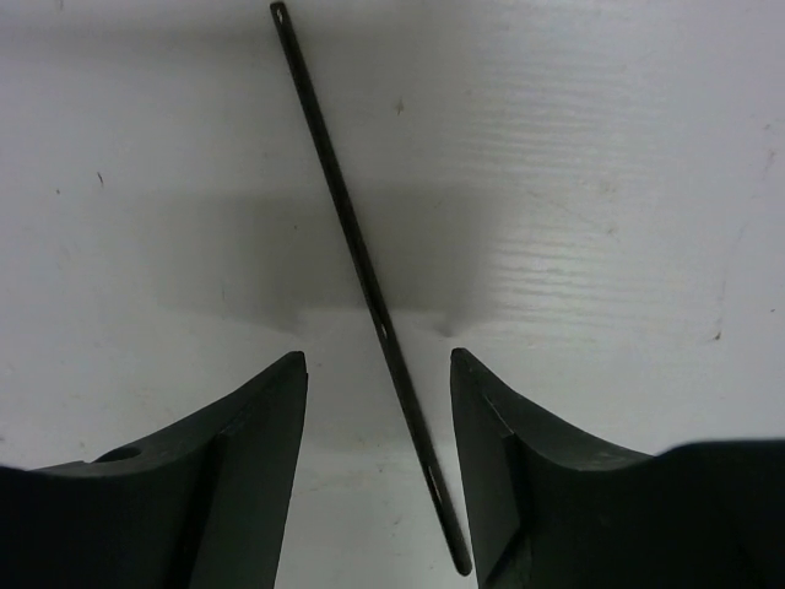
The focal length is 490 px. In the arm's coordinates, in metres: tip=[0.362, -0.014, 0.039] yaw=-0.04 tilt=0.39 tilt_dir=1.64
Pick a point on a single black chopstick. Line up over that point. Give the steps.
Single black chopstick: at (350, 234)
Going straight down, the gripper lands at: (381, 337)
Gap right in the image ~ -0.008 m
Gap up in the image ~ 0.036 m
Image right, in the arm's axes = (cos(yaw), sin(yaw)) = (cos(-0.04), sin(-0.04)) = (0.999, -0.040)
Image up, in the arm's axes = (-sin(yaw), cos(yaw)) = (0.040, 0.999)
Move = gap right * image right + gap up * image up = -0.008 * (0.999, -0.040) + 0.036 * (0.040, 0.999) = (-0.007, 0.036) m
Goal = tip + move = (0.362, -0.014) + (-0.007, 0.036) = (0.355, 0.022) m
Distance to move = sqrt((-0.007)**2 + 0.036**2) = 0.037 m
Lined up before the move (within 0.02 m)? 0.037 >= 0.02, so no
